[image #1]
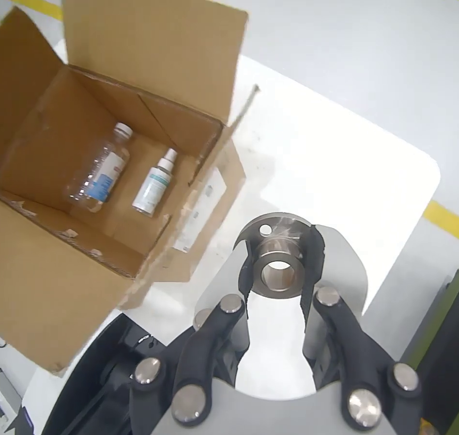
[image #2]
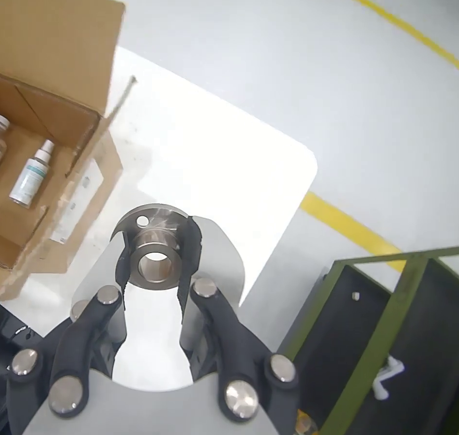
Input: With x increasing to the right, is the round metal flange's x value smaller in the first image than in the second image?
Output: no
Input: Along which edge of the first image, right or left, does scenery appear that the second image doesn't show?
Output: left
